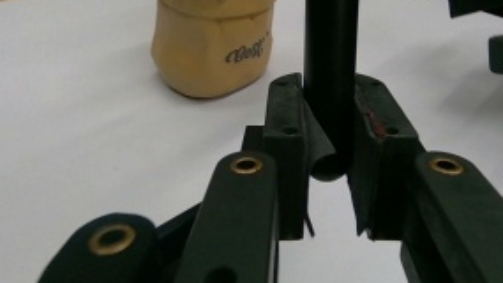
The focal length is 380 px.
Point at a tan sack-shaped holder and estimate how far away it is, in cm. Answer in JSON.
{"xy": [212, 45], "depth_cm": 23.3}
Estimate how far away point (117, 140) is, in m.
0.217
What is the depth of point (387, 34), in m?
0.377
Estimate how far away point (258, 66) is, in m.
0.269
